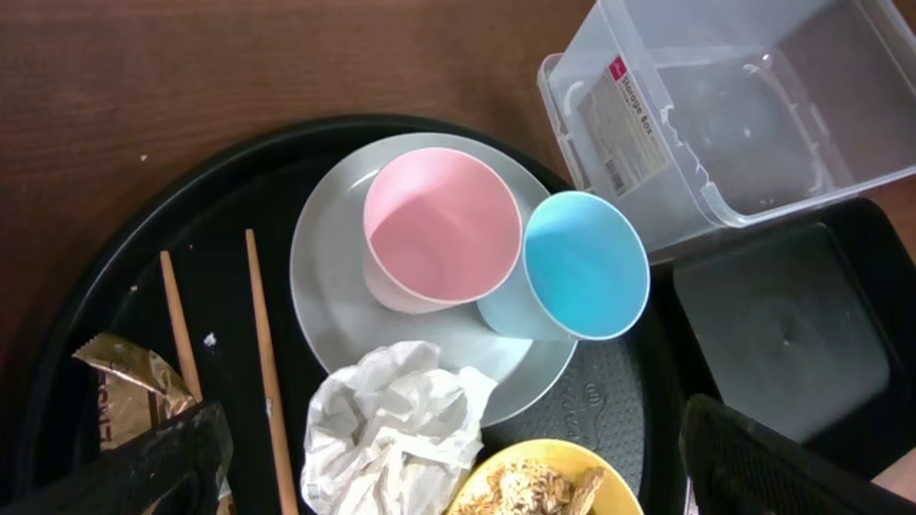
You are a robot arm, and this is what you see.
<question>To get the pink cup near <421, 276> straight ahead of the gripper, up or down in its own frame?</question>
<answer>In the tool frame, pointing straight at the pink cup near <421, 276> requires the gripper to move down.</answer>
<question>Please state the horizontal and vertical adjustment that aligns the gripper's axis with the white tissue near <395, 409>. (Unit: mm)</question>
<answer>Aligning the claw with the white tissue near <395, 409> in the gripper frame takes 29 mm to the left and 88 mm down.</answer>
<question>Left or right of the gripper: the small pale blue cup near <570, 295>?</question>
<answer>Going by the photo, right.</answer>
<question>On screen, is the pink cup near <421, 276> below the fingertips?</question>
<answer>No.</answer>
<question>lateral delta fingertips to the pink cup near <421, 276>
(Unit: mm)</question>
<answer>I'd say 23 mm to the left.</answer>
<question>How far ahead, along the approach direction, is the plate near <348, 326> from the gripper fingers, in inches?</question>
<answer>Looks like 6.0 in.</answer>
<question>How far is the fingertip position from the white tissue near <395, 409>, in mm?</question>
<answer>132 mm.</answer>
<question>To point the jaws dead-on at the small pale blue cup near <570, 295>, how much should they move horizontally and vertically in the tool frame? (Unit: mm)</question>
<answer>Go 64 mm to the right and 64 mm down.</answer>
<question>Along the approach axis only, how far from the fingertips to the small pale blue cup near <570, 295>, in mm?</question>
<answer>Something like 159 mm.</answer>
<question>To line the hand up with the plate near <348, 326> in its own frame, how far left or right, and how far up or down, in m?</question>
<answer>The sideways and vertical offset from the gripper's axis to the plate near <348, 326> is 0.063 m to the left and 0.082 m down.</answer>
